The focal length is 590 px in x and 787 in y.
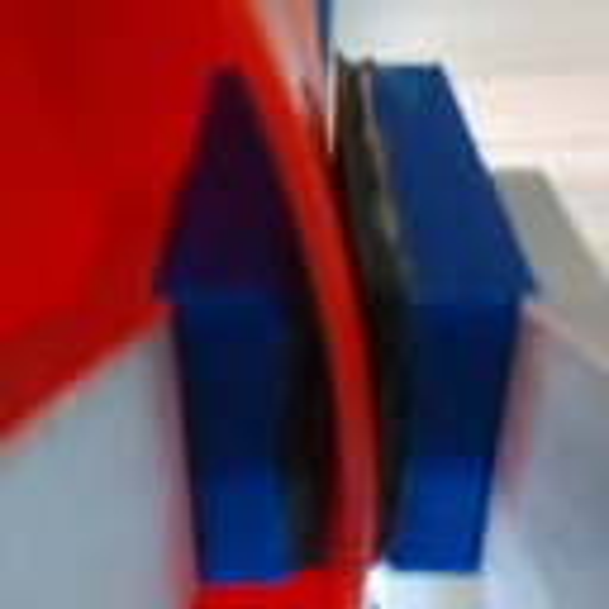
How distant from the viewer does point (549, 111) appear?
1.521 ft

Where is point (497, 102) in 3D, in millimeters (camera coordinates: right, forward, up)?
(148, 457, 116)

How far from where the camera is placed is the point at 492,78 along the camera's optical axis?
45.0 centimetres

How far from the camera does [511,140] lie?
469mm

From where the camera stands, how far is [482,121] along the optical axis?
1.514 feet

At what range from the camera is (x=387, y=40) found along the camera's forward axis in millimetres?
434

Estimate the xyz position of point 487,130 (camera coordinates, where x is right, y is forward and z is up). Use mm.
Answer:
(143, 465, 101)

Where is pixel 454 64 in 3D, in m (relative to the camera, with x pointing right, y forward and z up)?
(0.112, 0.444, 0.134)

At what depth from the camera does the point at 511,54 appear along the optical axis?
445 millimetres

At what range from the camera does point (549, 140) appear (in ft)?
1.552

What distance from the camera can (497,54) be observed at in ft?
1.458

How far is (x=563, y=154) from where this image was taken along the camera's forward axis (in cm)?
48.0
